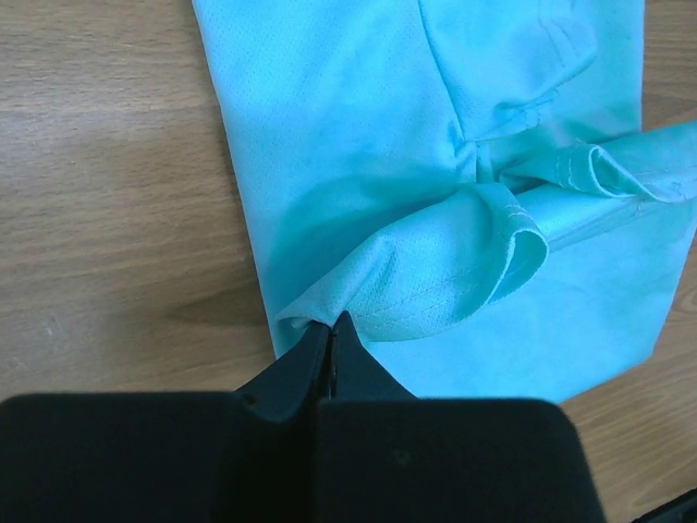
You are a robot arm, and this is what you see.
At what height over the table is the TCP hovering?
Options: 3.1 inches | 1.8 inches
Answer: 1.8 inches
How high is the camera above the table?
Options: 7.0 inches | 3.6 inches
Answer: 7.0 inches
